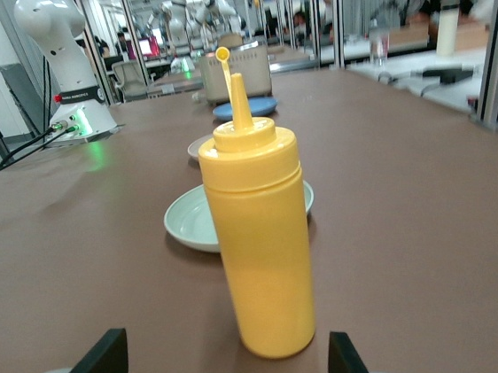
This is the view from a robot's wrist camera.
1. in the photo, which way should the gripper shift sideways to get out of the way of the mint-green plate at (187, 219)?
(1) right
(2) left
1
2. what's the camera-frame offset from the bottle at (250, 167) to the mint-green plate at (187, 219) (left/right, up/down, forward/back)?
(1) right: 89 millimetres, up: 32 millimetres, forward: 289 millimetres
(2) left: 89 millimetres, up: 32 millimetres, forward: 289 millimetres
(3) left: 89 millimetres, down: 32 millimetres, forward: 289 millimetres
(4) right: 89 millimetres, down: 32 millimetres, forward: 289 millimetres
3
